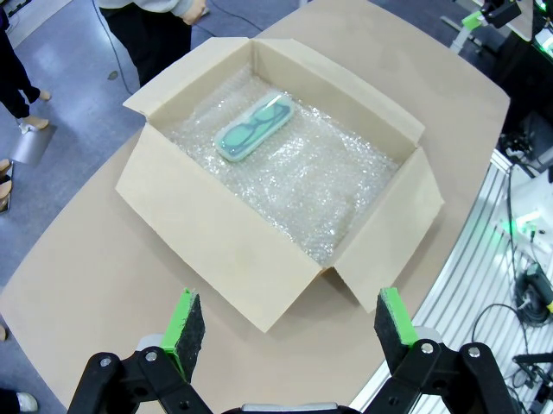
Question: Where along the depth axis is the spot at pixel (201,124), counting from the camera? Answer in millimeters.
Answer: 550 mm

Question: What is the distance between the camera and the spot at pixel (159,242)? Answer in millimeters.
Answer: 486 mm

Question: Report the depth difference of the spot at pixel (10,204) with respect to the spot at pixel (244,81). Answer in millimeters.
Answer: 803 mm

